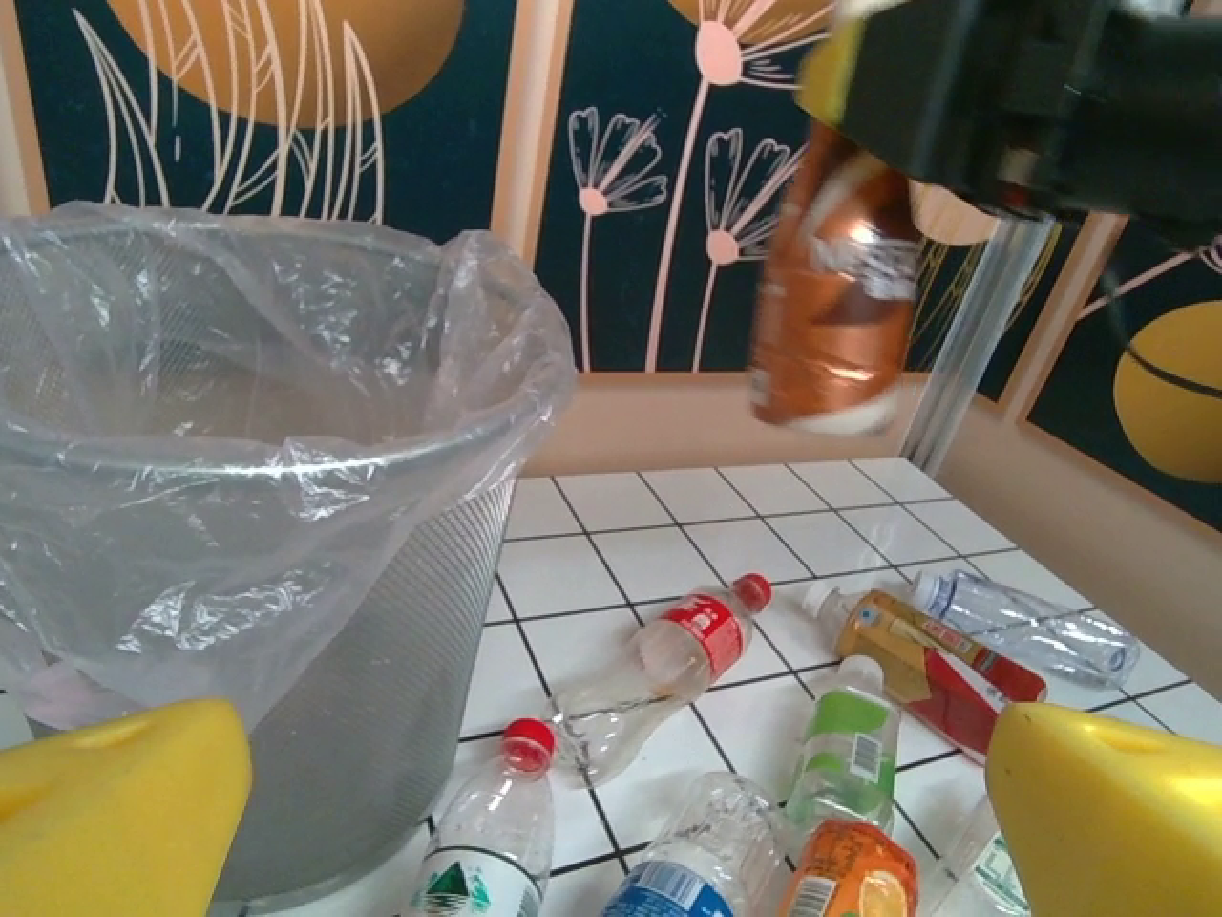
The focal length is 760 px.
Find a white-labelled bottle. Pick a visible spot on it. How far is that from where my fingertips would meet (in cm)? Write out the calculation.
Where the fingertips would meet: pixel (618, 738), depth ≈ 9.4 cm
White-labelled bottle: pixel (485, 868), depth ≈ 35.1 cm
Forward = object depth - fingertip depth = 35.1 - 9.4 = 25.7 cm
Right of the fingertips ≈ -5.8 cm
Down from the fingertips ≈ 15.5 cm
Distance = sqrt(forward^2 + right^2 + down^2) = sqrt(25.7^2 + (-5.8)^2 + 15.5^2) = 30.6 cm
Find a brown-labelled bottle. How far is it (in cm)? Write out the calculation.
Location: (837, 287)
Edge pixels: (767, 269), (913, 294)
Apparent size = sqrt((913 - 767)^2 + (294 - 269)^2) = 148 px
Physical size ≈ 5.5 cm
Distance from the camera = focal length * physical size / apparent size = 760 * 5.5 / 148 = 28.2 cm
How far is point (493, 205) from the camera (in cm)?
62.4
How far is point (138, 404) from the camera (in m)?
0.39
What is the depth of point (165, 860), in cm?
7.8
